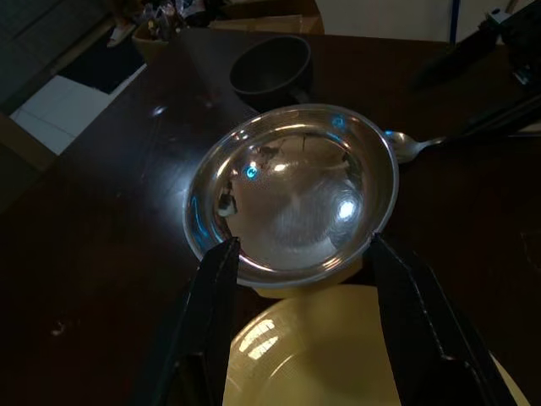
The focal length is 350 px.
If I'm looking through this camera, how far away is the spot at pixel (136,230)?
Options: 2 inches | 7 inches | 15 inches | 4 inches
15 inches
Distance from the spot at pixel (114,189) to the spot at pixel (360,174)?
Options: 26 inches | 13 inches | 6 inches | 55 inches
13 inches
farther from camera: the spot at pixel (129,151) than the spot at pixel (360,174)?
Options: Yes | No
Yes
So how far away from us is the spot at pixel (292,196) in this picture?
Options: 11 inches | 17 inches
11 inches
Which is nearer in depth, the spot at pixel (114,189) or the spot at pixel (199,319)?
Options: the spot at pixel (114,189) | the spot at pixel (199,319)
the spot at pixel (199,319)
